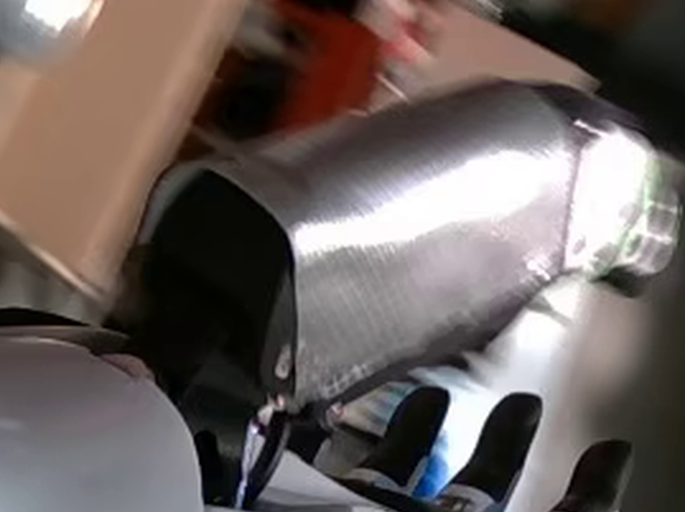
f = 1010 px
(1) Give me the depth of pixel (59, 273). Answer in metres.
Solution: 0.477
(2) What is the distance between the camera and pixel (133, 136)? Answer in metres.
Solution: 0.512
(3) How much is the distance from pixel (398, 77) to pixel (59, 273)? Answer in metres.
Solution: 1.657
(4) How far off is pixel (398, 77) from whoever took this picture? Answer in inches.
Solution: 81.5
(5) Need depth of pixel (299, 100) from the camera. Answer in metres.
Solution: 1.488
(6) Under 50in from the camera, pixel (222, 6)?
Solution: Yes
